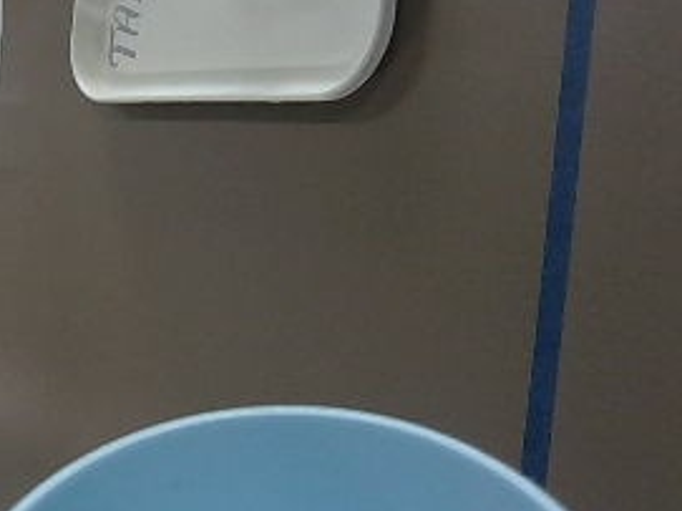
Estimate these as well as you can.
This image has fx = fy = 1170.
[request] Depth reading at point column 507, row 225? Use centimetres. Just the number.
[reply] 40.4
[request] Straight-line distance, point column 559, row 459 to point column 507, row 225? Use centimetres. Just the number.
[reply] 7.8
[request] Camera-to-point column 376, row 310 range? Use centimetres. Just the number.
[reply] 44.4
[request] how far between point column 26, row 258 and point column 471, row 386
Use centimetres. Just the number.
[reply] 31.3
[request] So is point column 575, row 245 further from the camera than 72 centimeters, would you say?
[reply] No.
